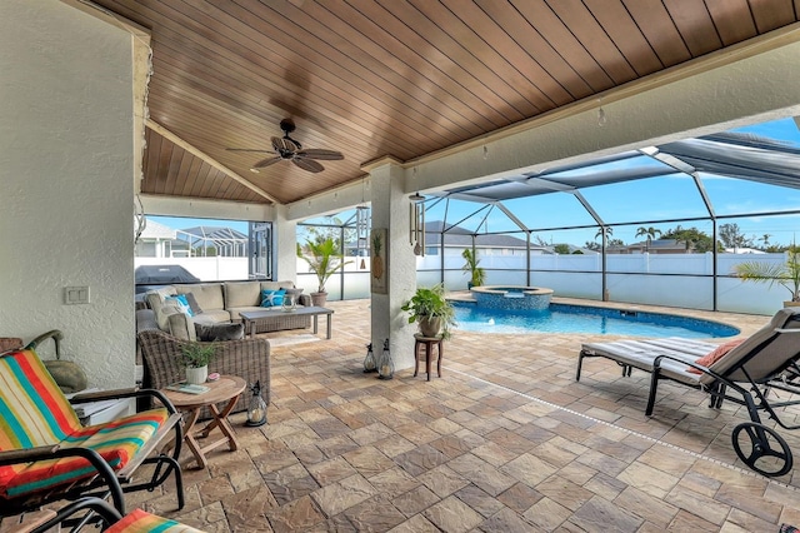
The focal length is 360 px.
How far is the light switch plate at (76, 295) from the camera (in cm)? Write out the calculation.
Endpoints: (63, 295), (90, 295)
Physical size ≈ 18.6 cm
Size in pixels = 90 - 63 = 27 px
Distance from the camera = focal length × physical size / size in pixels = 360 × 18.6 / 27 = 248.0 cm
